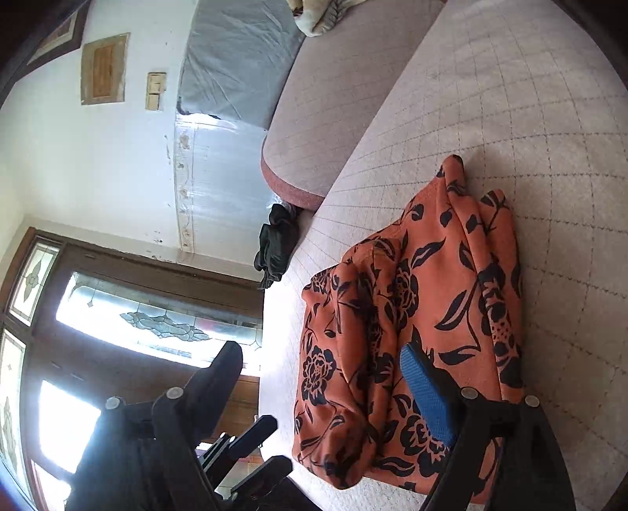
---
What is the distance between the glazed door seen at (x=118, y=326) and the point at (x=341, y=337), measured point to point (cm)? Approx. 142 cm
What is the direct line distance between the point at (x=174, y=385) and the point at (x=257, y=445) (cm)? Approx. 115 cm
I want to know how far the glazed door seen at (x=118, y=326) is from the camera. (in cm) Approx. 100 cm
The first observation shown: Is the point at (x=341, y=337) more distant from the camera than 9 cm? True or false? True
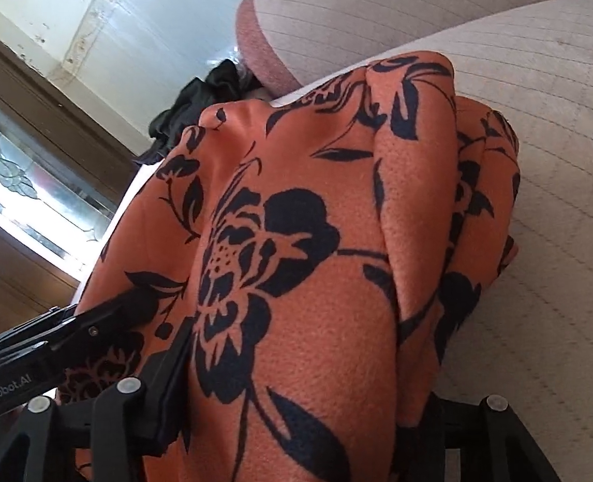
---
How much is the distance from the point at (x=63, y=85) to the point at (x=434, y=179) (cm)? Approx. 144 cm
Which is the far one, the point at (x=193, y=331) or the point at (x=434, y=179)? The point at (x=193, y=331)
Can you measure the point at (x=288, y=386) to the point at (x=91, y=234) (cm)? Approx. 125 cm
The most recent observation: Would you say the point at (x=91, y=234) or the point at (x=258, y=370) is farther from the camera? The point at (x=91, y=234)
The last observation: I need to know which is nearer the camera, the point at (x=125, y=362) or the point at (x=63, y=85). The point at (x=125, y=362)
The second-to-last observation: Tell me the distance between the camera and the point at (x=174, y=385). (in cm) Approx. 99 cm
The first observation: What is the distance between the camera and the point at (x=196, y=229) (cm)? Approx. 120 cm
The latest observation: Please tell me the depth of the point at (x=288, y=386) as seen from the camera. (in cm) Approx. 6 cm
